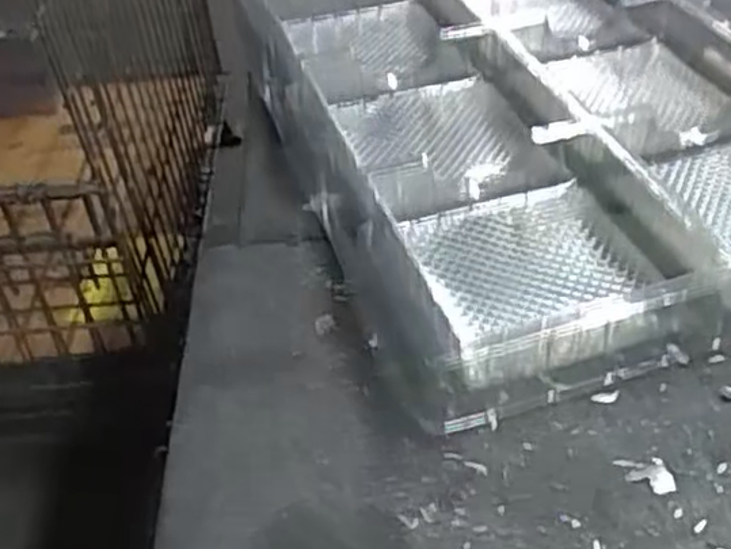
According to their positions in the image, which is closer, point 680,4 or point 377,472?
point 377,472

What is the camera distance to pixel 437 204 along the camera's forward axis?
0.528m

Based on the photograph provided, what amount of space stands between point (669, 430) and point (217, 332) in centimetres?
23.7

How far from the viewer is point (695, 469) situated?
38.6cm

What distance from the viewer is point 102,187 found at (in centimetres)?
108.6

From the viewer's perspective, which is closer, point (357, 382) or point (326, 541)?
point (326, 541)

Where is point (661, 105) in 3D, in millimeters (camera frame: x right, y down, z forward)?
(211, -121, 612)

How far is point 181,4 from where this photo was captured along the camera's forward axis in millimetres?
1871

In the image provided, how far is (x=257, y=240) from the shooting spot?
53.2 cm

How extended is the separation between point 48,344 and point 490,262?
927mm

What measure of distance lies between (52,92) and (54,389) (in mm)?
739

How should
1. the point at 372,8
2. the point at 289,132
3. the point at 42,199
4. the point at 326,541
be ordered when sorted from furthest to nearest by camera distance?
the point at 42,199
the point at 372,8
the point at 289,132
the point at 326,541

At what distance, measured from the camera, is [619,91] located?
63.5 centimetres

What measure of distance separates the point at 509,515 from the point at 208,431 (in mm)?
151

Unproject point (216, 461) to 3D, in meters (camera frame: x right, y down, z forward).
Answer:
(-0.069, 0.087, 0.417)

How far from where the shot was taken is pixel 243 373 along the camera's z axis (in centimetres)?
45.8

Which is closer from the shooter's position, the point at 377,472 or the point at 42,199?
the point at 377,472

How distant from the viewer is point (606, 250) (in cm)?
49.4

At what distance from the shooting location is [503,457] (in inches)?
15.85

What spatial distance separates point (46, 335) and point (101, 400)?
5.85 inches

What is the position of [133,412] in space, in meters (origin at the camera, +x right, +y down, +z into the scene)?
(-0.348, 0.208, 1.354)

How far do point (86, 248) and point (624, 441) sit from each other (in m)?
0.871

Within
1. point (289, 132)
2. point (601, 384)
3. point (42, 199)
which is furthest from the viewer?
point (42, 199)
